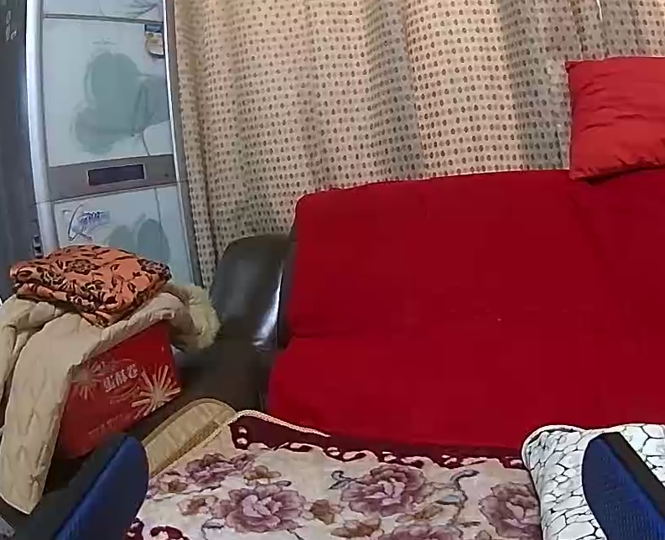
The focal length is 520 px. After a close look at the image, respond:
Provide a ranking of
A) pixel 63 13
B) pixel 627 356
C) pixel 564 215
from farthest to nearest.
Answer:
pixel 63 13
pixel 564 215
pixel 627 356

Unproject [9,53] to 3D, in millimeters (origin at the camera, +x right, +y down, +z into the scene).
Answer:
(-897, -601, 1125)

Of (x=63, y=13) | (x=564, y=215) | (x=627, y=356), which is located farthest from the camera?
(x=63, y=13)

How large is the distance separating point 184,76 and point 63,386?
1.100 meters

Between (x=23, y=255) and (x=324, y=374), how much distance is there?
2.888ft

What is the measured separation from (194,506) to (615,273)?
0.827 meters

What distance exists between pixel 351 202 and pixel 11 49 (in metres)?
1.037

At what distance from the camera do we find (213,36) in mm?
1425

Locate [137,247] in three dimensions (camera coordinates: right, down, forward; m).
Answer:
(-0.554, -0.066, 1.392)

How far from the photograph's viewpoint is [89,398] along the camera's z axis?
32.75 inches

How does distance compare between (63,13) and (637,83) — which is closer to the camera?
(637,83)

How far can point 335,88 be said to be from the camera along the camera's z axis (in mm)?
1319

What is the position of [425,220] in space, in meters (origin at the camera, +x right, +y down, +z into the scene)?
(0.195, -0.105, 1.067)

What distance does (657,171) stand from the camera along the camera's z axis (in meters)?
0.840

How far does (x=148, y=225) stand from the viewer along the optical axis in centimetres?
141.7

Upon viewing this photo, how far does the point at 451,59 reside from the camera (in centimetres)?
117.7

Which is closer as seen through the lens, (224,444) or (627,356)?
(627,356)

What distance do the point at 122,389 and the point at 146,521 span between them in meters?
0.278

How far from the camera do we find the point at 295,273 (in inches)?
46.67

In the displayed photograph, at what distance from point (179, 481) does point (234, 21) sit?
4.066 ft

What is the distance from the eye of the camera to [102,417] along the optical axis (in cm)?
85.9

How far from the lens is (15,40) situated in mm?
1100

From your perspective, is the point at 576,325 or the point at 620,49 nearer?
the point at 576,325
